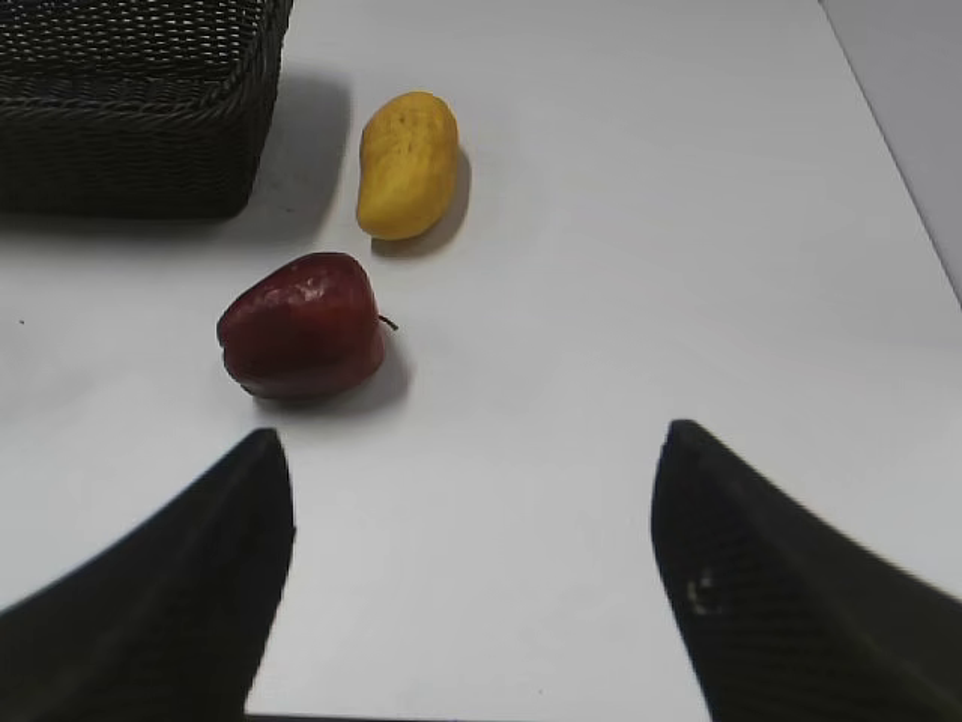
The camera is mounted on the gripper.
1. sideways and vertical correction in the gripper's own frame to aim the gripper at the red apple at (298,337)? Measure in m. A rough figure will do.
Aligning the claw with the red apple at (298,337) in the gripper's frame takes 0.08 metres to the left and 0.07 metres down.
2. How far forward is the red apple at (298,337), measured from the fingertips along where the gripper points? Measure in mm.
Along where the gripper points, the separation between its tips and the red apple at (298,337) is 219 millimetres.
